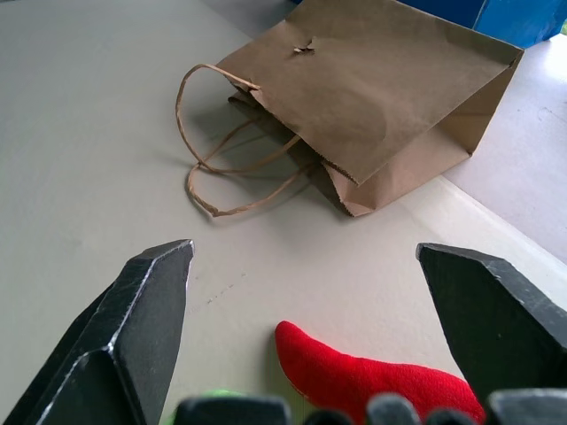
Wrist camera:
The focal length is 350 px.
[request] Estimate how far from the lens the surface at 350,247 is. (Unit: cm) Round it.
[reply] approximately 22cm
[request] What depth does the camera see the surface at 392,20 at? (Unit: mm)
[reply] approximately 276mm
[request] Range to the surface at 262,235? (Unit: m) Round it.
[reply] approximately 0.23m
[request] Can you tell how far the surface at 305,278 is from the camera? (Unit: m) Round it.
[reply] approximately 0.21m
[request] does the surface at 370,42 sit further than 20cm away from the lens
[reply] yes
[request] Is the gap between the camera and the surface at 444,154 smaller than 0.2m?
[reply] no
